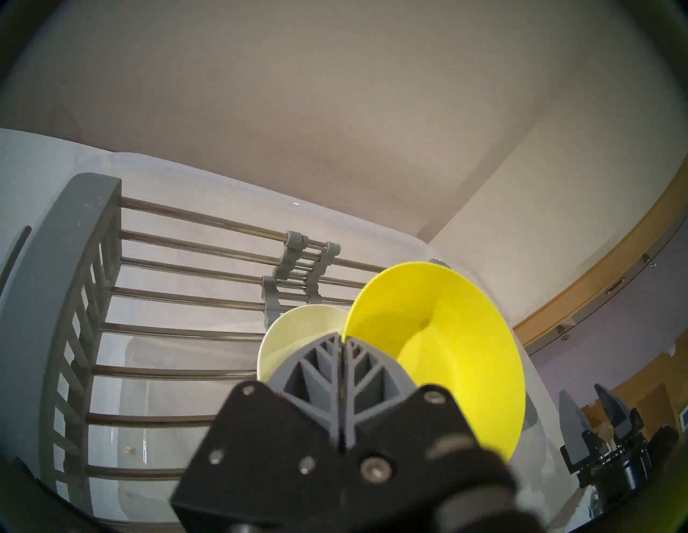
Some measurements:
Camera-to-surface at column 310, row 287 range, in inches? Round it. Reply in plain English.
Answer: The surface at column 310, row 287 sits 12 in from the camera.
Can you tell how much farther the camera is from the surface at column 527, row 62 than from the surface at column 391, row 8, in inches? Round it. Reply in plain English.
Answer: The front-to-back separation from the surface at column 391, row 8 back to the surface at column 527, row 62 is 6 in.
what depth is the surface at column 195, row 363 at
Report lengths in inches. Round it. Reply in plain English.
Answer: Measured from the camera, the surface at column 195, row 363 is 12 in away.
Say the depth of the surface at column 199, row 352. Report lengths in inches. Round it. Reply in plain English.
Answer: The distance from the camera to the surface at column 199, row 352 is 13 in.
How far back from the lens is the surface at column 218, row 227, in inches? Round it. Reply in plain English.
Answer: The camera sees the surface at column 218, row 227 at a depth of 9 in.
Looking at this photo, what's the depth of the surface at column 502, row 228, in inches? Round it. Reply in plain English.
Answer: The surface at column 502, row 228 lies at roughly 41 in from the camera.
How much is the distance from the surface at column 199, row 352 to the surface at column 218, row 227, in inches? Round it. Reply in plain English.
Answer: The segment joining the surface at column 199, row 352 and the surface at column 218, row 227 has a length of 8 in.
